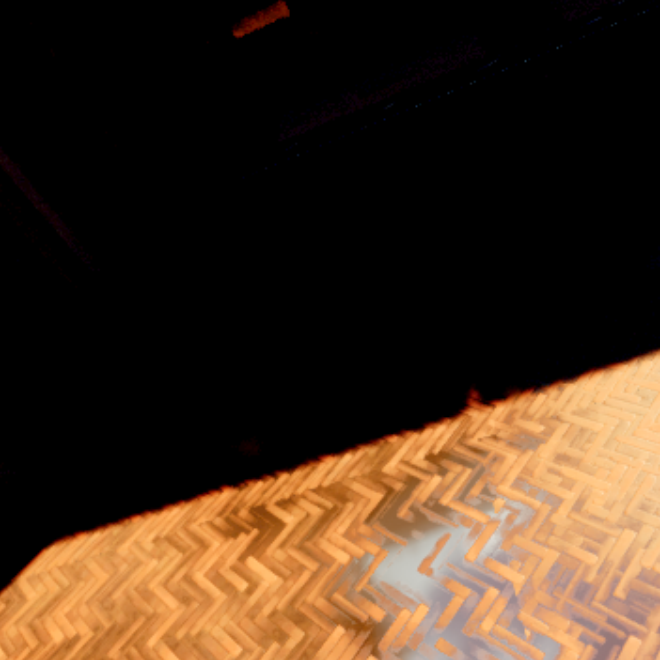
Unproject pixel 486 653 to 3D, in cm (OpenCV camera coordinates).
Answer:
(93, 193, 325)

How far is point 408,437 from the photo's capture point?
4.83m

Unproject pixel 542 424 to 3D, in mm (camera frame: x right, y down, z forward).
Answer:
(1623, 735, 4349)

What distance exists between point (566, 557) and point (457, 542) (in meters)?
0.74

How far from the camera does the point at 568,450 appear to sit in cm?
407

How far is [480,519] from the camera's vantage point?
12.9 feet

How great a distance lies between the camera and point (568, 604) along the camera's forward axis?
3254mm

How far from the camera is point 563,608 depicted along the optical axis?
3251 mm

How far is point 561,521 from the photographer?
12.1 ft

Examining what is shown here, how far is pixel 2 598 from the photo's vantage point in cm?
544

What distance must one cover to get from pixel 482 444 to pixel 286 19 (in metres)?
9.78

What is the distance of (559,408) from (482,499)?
955 mm

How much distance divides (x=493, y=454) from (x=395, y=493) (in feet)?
2.64

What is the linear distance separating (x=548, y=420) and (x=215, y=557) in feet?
9.31

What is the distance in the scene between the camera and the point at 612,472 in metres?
3.78

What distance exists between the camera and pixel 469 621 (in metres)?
3.44

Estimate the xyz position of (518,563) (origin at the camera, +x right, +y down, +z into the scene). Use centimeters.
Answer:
(122, 152, 359)
